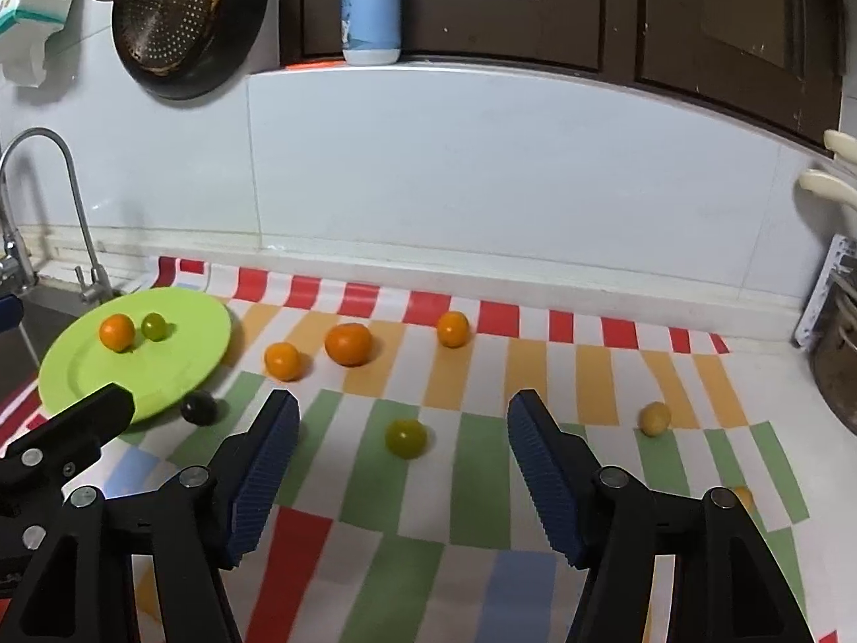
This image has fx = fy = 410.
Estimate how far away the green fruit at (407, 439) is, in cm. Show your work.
Physical size ≈ 2.9 cm
Endpoints: (385, 439), (427, 439)
Apparent size = 427 - 385 = 42 px
Distance = focal length * physical size / apparent size = 410 * 2.9 / 42 = 28.3 cm
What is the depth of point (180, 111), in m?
0.398
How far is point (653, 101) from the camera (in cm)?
30.5
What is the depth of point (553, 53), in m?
0.362
